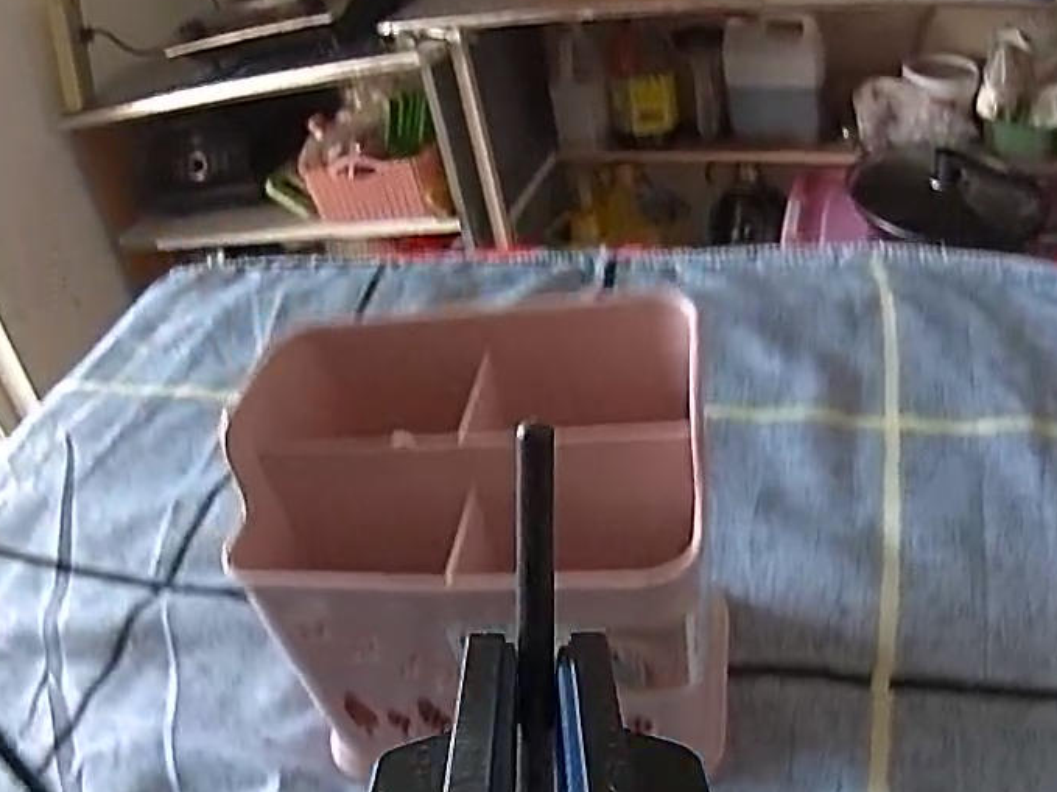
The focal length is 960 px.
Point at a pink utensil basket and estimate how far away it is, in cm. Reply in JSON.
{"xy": [379, 590], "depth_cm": 27.2}
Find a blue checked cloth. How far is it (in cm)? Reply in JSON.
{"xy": [1045, 576], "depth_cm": 34.4}
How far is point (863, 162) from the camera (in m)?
1.327
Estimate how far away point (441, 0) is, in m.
1.308
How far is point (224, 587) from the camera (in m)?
0.437
